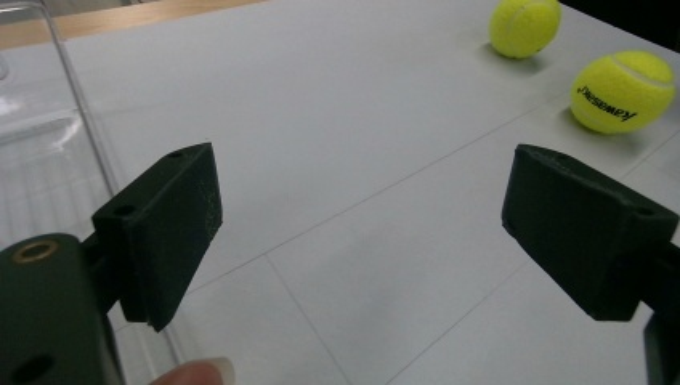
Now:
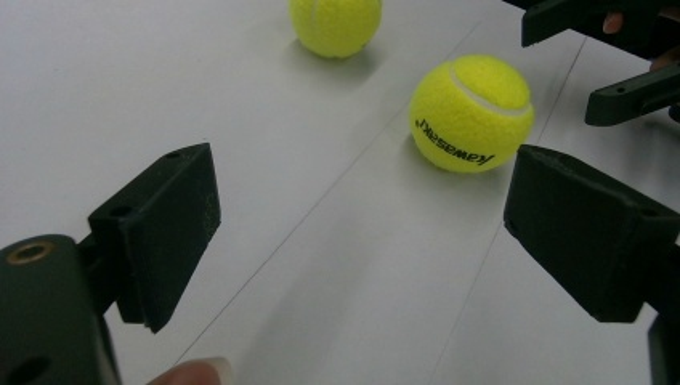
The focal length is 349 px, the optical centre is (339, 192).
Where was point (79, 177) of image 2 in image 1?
[362, 85]
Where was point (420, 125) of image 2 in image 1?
[581, 91]
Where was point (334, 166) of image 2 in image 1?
[510, 113]
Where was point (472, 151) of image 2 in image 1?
[619, 107]
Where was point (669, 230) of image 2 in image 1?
on the gripper
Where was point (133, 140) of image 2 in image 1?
[388, 75]
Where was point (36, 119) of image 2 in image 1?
[337, 56]
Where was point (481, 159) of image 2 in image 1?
[625, 115]
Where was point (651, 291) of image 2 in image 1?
on the gripper
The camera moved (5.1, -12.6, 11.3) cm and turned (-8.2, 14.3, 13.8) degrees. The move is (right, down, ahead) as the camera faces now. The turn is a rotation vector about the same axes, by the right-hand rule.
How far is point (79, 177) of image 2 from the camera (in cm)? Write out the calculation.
Same point in image 1: (362, 85)
Lens distortion: small
Corrected for the turn = (362, 85) rotated by (8.2, -14.3, -13.8) degrees = (238, 32)
Disparity in x = 238 - 79 = 159 px
Pixels from centre = 238 - 339 = -101 px
Depth = (focal length * move right - pixels from centre * move ahead) / disparity = (349 * 5.1 - (-101) * 11.3) / 159 = (1779.9 - (-1141.3)) / 159 = 2921.2 / 159 = 18.4 cm
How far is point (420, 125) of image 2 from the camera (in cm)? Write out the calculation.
Same point in image 1: (581, 91)
Lens distortion: small
Corrected for the turn = (581, 91) rotated by (8.2, -14.3, -13.8) degrees = (446, 8)
Disparity in y = 8 - 125 = -117 px
Pixels from centre = 8 - 192 = -184 px
Depth = (focal length * move down - pixels from centre * move ahead) / disparity = (349 * (-12.6) - (-184) * 11.3) / (-117) = (-4397.4 - (-2079.2)) / (-117) = -2318.2 / (-117) = 19.8 cm
